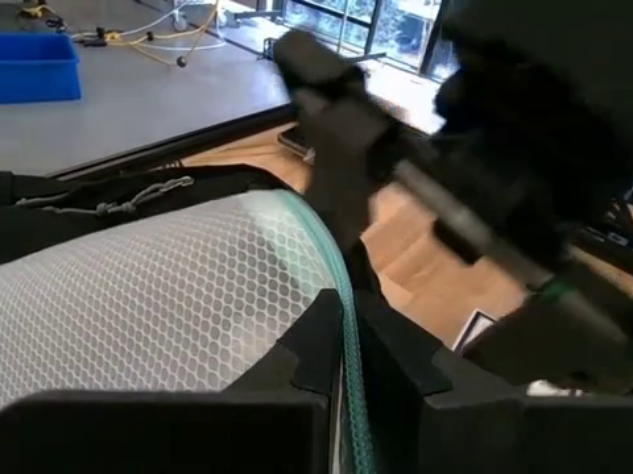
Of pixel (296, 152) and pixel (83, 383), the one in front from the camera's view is pixel (83, 383).
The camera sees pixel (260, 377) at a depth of 6.4cm.
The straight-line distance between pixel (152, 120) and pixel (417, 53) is 205.1cm.
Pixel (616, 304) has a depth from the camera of 13.4cm.
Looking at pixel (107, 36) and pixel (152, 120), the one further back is pixel (107, 36).
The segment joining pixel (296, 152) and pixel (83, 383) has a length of 46.7cm.
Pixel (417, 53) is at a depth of 319.3cm.
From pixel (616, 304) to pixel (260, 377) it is 12.3cm.
